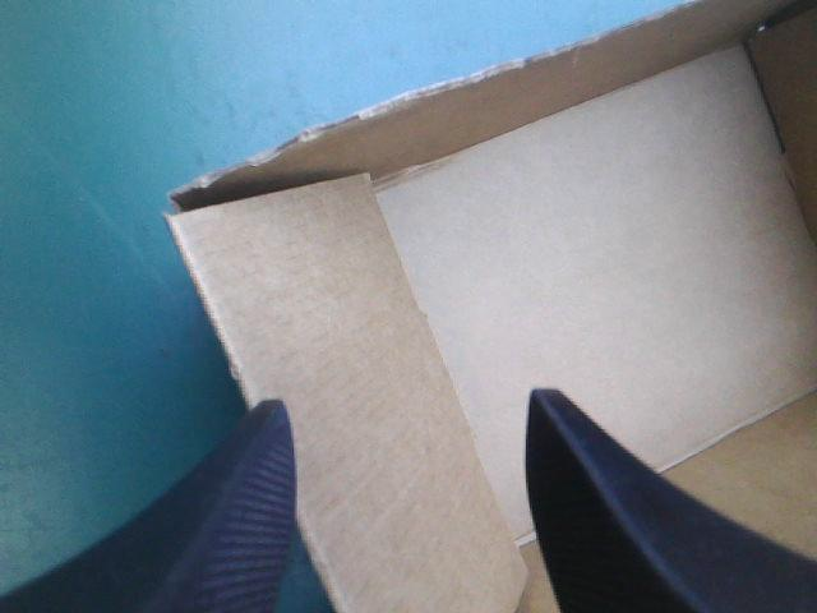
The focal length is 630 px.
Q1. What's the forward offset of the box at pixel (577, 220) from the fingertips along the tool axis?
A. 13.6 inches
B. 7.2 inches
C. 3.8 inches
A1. B

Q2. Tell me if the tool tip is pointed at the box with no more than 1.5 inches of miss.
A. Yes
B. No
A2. B

